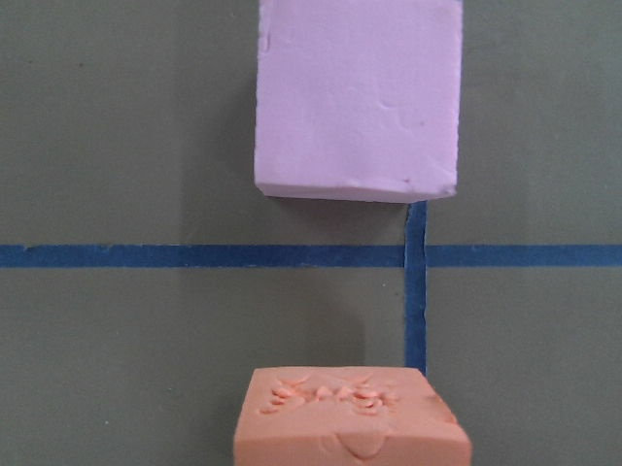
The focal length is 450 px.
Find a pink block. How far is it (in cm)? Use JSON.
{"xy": [356, 97], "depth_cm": 13.6}
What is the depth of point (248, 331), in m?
0.19
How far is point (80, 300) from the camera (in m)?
0.19
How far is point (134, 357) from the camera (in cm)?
19.1
